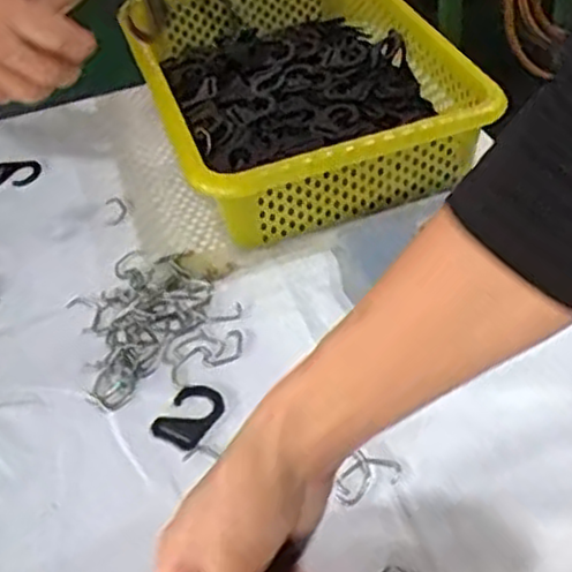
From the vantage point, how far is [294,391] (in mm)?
382

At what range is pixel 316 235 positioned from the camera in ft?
2.14

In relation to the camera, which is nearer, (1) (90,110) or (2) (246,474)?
(2) (246,474)

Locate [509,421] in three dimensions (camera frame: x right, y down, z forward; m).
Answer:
(0.139, 0.083, 0.516)

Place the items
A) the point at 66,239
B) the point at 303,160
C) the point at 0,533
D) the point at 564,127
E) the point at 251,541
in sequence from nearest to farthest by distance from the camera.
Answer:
1. the point at 564,127
2. the point at 251,541
3. the point at 0,533
4. the point at 303,160
5. the point at 66,239

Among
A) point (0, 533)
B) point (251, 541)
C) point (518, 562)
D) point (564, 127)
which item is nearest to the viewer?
point (564, 127)

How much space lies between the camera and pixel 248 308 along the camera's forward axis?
0.61 meters

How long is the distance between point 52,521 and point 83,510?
18 mm

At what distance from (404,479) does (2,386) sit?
0.28m

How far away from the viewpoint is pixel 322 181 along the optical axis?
0.62m

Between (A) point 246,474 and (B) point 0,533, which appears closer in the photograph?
(A) point 246,474

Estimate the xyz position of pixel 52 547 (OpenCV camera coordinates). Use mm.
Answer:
(-130, 144, 505)

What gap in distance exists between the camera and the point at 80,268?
66.1cm

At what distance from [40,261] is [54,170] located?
0.12 metres

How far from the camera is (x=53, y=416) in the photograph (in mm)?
563

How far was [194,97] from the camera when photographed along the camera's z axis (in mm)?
763

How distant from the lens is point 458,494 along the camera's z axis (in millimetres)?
488

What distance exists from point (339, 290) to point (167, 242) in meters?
0.15

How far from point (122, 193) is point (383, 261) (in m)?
0.24

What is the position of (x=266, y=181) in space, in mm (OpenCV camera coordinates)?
(-14, -75, 588)

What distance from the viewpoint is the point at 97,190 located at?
0.73 metres

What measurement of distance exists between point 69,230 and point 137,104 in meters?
0.19
